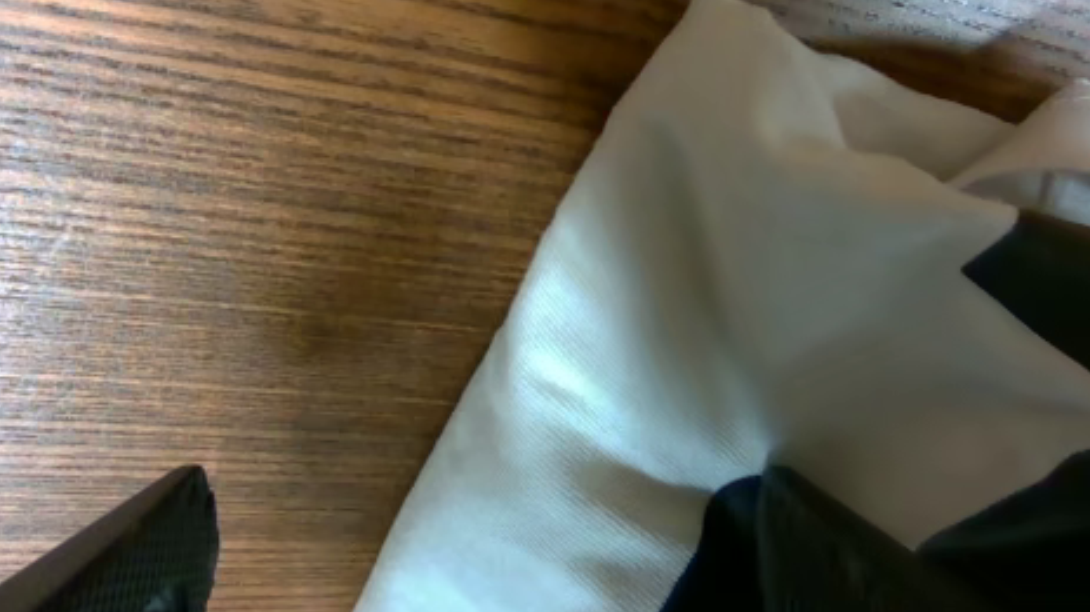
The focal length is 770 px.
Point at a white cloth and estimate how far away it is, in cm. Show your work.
Location: (749, 323)
Opposite edges: (533, 263), (992, 502)
Apparent size = sqrt((992 - 533)^2 + (502 - 263)^2) = 517 px
Actual size: about 7.1 cm
Depth = focal length * actual size / apparent size = 770 * 7.1 / 517 = 10.6 cm
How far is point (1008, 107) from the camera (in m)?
0.117
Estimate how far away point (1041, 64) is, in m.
0.115
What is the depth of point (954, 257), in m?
0.100
